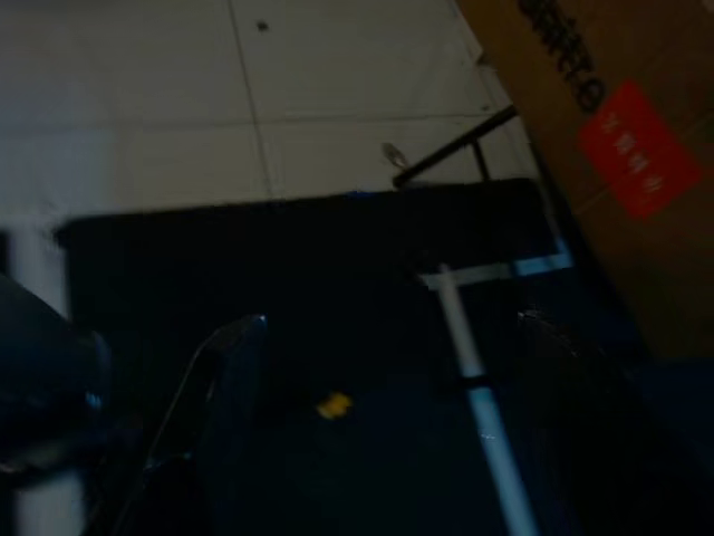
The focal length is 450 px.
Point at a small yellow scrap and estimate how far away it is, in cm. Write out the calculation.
Position in the image: (333, 404)
Endpoints: (323, 418), (346, 395)
Size in pixels = √((346 − 323)² + (418 − 395)²) = 33 px
Actual size ≈ 4.9 cm
Depth = focal length × actual size ÷ size in pixels = 450 × 4.9 ÷ 33 = 66.8 cm
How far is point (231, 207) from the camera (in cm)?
85.0
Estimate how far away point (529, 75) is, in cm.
46.7
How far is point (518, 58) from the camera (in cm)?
47.4
